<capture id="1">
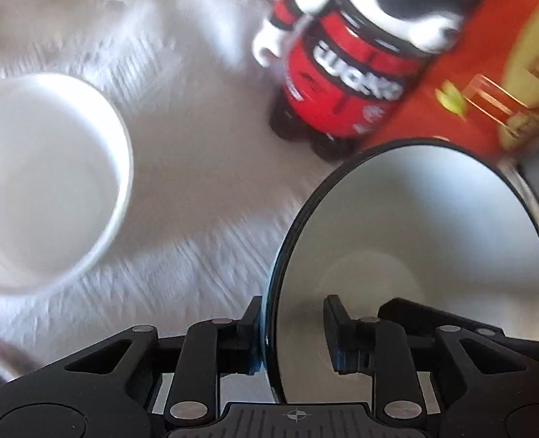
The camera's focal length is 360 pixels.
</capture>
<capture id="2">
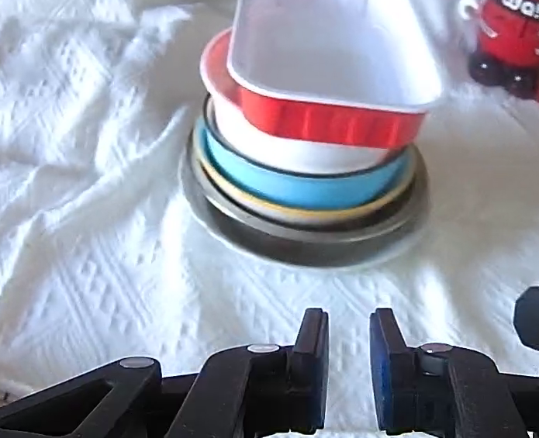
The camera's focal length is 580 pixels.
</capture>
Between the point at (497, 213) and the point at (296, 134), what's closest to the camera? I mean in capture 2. Closer: the point at (296, 134)
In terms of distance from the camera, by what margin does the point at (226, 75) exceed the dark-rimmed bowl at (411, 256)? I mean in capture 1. 131 millimetres farther.
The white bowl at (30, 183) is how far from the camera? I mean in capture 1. Roughly 249 millimetres.
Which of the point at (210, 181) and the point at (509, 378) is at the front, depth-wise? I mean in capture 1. Looks like the point at (509, 378).
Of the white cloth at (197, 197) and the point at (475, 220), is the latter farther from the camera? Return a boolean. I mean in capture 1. False
